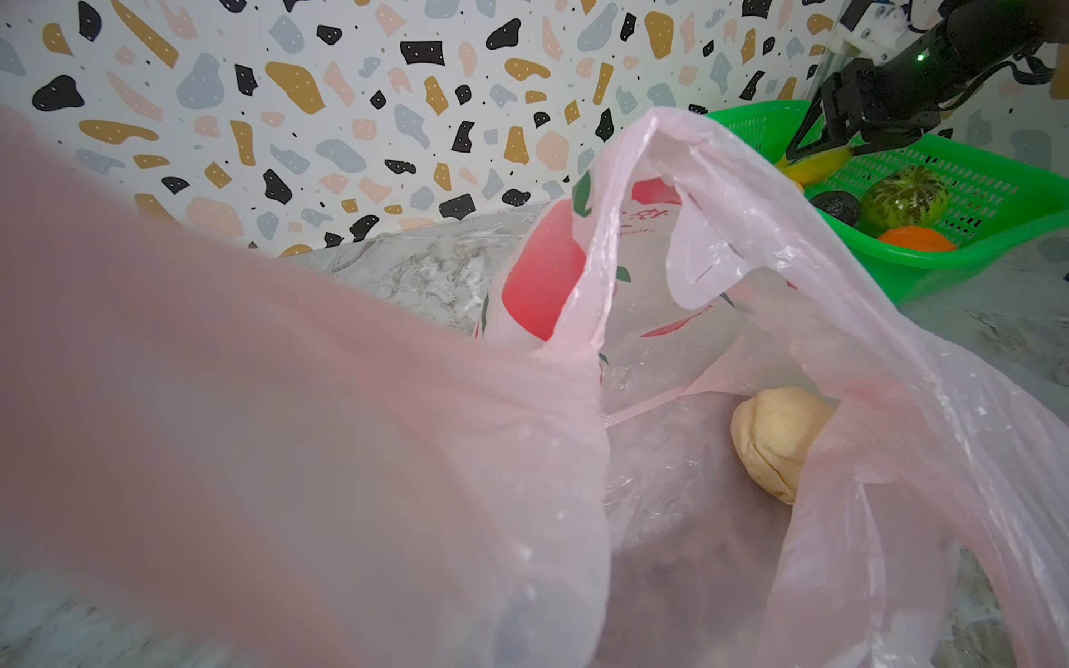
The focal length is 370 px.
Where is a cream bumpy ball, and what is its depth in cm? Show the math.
Position in the image: (777, 423)
Endpoints: (754, 480), (794, 387)
Size in pixels = sqrt((794 - 754)^2 + (480 - 387)^2) = 101 px
Real size ≈ 6.8 cm
Distance from the camera = focal length * real size / size in pixels = 370 * 6.8 / 101 = 24.9 cm
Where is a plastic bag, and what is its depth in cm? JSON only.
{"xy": [748, 583], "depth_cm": 24.8}
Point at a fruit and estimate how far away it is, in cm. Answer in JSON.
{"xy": [922, 235], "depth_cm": 39.2}
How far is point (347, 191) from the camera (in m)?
0.549
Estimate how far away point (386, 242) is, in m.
0.556
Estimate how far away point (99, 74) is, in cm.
39.8
